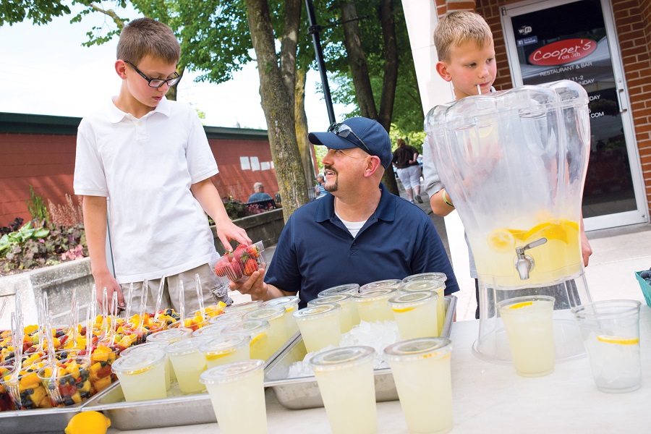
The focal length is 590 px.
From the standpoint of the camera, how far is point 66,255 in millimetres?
7453

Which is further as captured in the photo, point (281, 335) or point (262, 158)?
point (262, 158)

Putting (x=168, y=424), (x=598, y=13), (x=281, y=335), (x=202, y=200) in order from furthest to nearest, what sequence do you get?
(x=598, y=13)
(x=202, y=200)
(x=281, y=335)
(x=168, y=424)

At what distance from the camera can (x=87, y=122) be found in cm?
307

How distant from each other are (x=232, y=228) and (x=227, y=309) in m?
0.73

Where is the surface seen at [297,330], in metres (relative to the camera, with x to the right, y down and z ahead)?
(-0.10, 0.41, 2.14)

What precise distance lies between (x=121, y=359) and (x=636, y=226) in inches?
265

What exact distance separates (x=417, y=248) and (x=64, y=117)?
45.5ft

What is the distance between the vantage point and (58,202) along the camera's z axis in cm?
1410

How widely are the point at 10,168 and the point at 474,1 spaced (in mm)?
10911

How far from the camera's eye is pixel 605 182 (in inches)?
278

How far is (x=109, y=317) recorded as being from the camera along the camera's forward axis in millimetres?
2389

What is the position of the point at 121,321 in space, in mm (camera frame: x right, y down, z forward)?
(-851, 435, 2447)

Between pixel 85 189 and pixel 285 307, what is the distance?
1.54 metres

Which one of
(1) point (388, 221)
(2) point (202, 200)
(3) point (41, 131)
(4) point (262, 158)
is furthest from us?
(4) point (262, 158)

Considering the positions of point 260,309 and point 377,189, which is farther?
point 377,189

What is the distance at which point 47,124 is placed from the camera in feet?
45.8

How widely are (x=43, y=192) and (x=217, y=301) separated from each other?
12232mm

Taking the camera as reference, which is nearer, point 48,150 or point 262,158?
point 48,150

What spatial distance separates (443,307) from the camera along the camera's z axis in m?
2.02

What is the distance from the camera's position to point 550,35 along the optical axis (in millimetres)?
6953

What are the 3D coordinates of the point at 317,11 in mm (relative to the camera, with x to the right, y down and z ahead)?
(-184, -4557, 13008)

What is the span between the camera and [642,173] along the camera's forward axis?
6.91 m
